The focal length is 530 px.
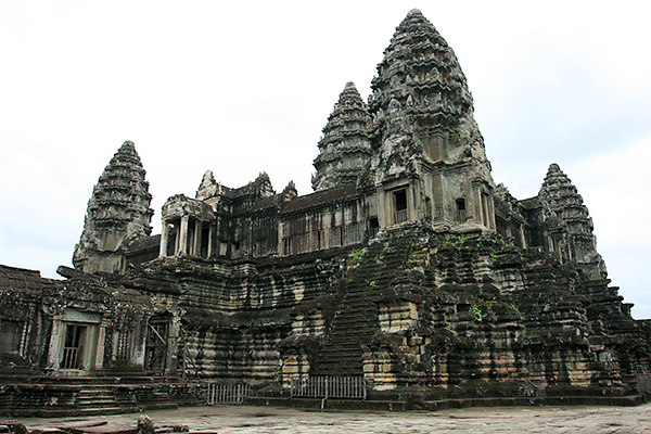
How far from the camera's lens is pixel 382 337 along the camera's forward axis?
62.8 ft

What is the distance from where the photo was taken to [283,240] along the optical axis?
3381 centimetres

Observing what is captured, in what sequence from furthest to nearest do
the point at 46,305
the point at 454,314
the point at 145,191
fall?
the point at 145,191 > the point at 454,314 > the point at 46,305

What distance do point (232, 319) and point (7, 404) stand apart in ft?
57.5

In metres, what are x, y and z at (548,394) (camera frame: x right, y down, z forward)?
(8.48, 6.74, 20.25)

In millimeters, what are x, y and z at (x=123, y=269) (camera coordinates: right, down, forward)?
(-16263, 4229, 42812)

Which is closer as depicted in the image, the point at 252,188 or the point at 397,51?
the point at 397,51

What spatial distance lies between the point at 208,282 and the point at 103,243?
16.9 metres

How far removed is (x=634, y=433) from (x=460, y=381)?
1009 centimetres

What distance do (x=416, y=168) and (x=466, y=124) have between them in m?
4.86

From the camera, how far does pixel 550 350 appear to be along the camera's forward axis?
68.9 ft

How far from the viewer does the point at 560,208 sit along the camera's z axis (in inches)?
1921

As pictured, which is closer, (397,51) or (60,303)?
(60,303)

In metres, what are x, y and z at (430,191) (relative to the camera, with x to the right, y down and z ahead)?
(5.39, -1.31, 27.44)

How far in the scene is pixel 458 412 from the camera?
17.0 meters

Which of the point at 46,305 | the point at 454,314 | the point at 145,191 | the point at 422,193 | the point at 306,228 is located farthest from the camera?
the point at 145,191

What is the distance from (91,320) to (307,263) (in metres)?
14.1

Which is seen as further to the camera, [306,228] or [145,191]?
[145,191]

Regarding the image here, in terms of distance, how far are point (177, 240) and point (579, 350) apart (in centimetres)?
2464

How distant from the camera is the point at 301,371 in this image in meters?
21.3

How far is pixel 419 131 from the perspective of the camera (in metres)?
28.6

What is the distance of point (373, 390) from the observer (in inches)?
738

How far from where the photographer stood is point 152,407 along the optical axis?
744 inches
